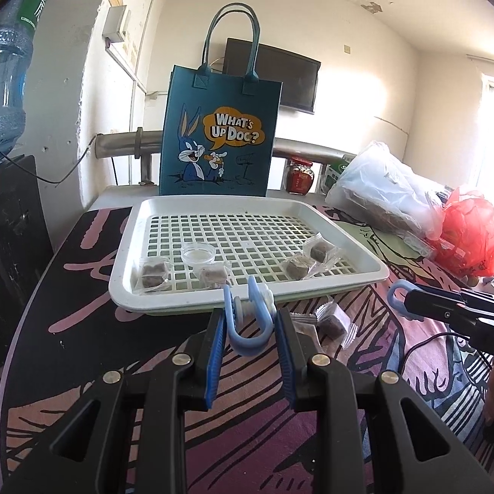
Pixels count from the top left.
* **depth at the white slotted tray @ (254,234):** 34.5 cm.
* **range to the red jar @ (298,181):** 61.6 cm.
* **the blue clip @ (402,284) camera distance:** 15.8 cm.
